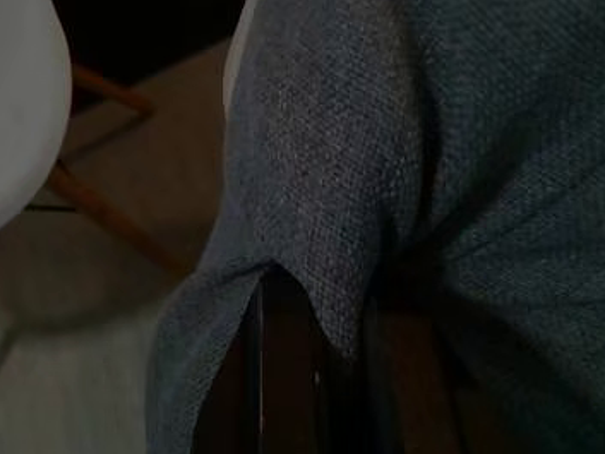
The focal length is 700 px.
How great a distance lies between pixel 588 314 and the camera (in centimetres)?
10.5

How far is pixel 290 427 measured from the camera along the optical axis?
0.243 feet

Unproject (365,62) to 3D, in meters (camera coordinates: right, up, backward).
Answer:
(0.008, 0.021, -0.087)

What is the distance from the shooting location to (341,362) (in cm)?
8.7

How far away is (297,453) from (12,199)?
1.813ft

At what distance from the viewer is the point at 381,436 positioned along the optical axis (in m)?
0.08

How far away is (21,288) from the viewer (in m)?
0.98

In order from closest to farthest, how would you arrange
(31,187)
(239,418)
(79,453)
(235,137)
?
(239,418)
(235,137)
(31,187)
(79,453)

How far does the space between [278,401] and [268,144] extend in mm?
37

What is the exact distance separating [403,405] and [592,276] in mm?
42

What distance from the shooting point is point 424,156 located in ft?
0.30

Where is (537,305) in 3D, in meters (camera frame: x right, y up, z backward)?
(0.035, -0.012, -0.106)

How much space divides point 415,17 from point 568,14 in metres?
0.02

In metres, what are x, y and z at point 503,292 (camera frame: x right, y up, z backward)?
(0.030, -0.010, -0.106)

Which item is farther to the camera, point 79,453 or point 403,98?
point 79,453

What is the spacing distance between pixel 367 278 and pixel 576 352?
3.9 centimetres

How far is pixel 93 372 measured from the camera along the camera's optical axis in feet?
2.92

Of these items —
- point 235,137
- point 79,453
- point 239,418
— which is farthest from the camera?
point 79,453

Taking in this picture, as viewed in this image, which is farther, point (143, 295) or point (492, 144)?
point (143, 295)

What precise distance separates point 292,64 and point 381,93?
15 mm

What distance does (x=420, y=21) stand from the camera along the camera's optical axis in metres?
0.09

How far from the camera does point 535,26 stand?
7.9cm

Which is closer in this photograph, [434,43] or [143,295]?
[434,43]
